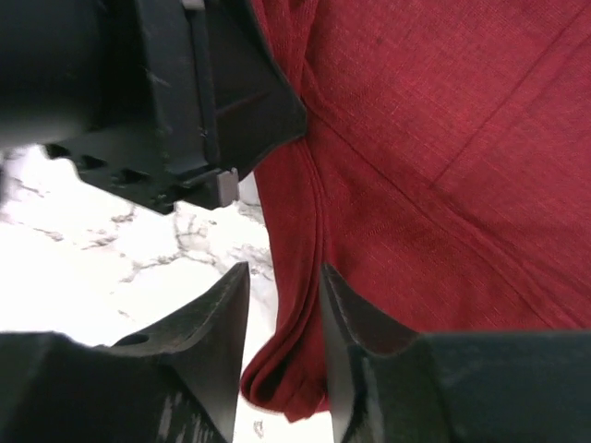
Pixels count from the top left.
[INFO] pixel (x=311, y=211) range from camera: 18.7 cm
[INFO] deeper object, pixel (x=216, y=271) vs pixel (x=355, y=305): Pixel (x=216, y=271)
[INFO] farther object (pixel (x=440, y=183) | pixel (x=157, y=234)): Pixel (x=157, y=234)
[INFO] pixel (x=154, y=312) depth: 22.0 cm
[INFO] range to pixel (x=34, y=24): 6.2 cm
